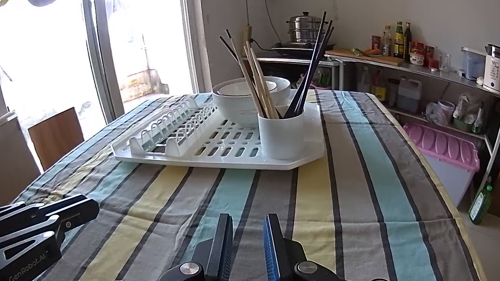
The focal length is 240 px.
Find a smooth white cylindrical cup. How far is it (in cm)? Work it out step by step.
Pixel: (281, 135)
Endpoints: (260, 138), (304, 135)
Apparent span = √((304 − 260)² + (138 − 135)²) = 44 px
Actual span ≈ 6.4 cm
Distance = focal length × actual span / apparent span = 240 × 6.4 / 44 = 34.9 cm
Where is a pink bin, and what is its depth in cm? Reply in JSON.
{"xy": [453, 157], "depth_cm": 93.9}
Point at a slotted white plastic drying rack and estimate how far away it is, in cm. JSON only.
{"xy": [180, 146], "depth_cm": 38.9}
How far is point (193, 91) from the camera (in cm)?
166.1
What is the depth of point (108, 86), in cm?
115.9
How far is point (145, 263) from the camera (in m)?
0.217
